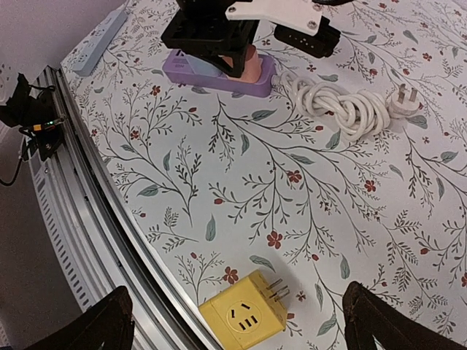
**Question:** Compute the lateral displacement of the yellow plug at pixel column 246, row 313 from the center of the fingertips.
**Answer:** About 0.01 m right.

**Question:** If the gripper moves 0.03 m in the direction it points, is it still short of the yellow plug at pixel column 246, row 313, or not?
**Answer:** yes

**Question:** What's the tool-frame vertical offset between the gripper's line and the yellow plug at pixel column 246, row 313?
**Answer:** Should be 0.10 m down.

